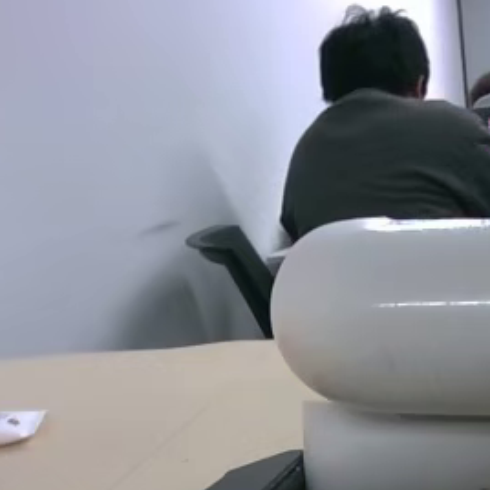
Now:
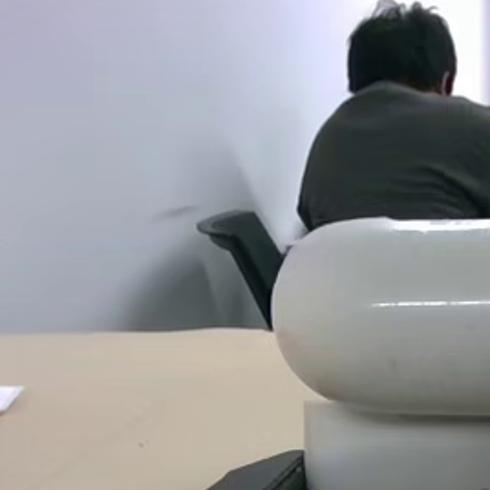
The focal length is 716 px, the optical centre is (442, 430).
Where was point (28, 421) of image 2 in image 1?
[53, 444]
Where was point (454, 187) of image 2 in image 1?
[441, 189]
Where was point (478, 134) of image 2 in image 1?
[461, 137]
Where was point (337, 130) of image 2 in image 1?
[319, 138]
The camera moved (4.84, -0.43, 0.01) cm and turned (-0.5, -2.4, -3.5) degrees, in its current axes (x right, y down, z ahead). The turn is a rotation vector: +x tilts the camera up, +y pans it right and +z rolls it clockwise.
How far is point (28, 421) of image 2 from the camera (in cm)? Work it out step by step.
In image 1: (53, 444)
Lens distortion: too large to triangulate
Estimated depth ≈ 54.5 cm
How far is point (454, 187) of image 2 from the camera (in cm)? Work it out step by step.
In image 1: (441, 189)
Lens distortion: small
Corrected for the turn = (441, 189) rotated by (0.5, 2.4, 3.5) degrees = (486, 183)
Parallax in x = 486 - 454 = 32 px
Pixels from centre = 486 - 442 = 44 px
Depth = (focal length · move right - pixels from centre · move ahead) / parallax = (716 · 4.84 - 44 · 0.01) / 32 = (3465.44 - 0.44) / 32 = 3465 / 32 = 108.3 cm
